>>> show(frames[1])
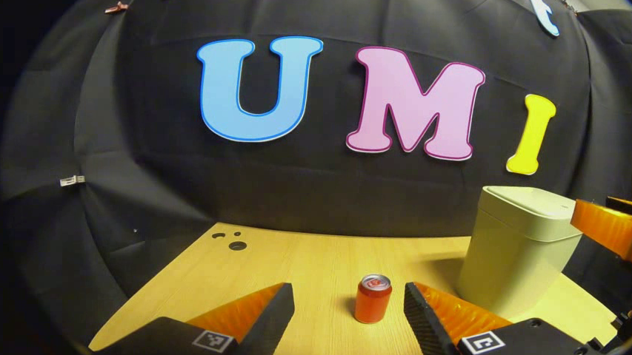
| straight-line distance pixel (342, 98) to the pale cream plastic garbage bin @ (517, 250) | 52.4 cm |
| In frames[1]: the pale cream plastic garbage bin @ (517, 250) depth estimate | 25.3 cm |
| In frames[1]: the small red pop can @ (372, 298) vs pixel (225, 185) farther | Pixel (225, 185) |
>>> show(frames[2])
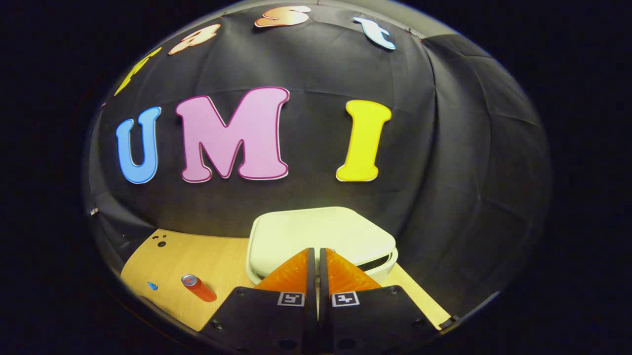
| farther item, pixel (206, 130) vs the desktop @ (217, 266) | The desktop @ (217, 266) |
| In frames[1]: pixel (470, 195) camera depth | 59.3 cm |
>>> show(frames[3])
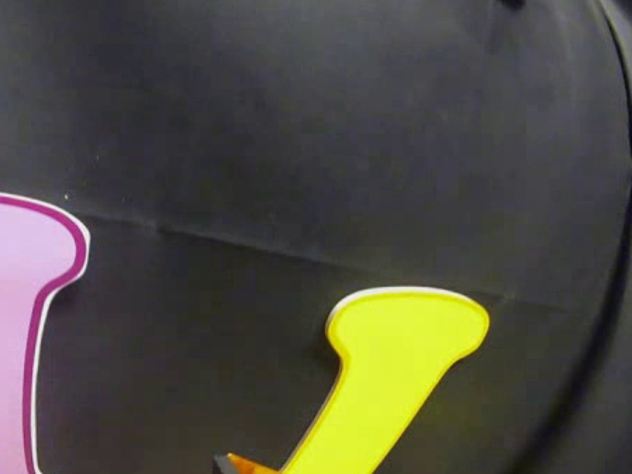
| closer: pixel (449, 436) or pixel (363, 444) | Pixel (363, 444) |
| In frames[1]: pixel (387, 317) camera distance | 37.0 cm |
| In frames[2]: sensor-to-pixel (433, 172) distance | 54.6 cm |
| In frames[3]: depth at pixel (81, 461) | 27.6 cm |
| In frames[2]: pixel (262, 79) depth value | 33.2 cm |
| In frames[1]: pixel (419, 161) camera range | 58.4 cm |
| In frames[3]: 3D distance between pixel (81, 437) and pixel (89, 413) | 3.0 cm |
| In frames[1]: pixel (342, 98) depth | 55.5 cm |
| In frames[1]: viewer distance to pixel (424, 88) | 51.3 cm |
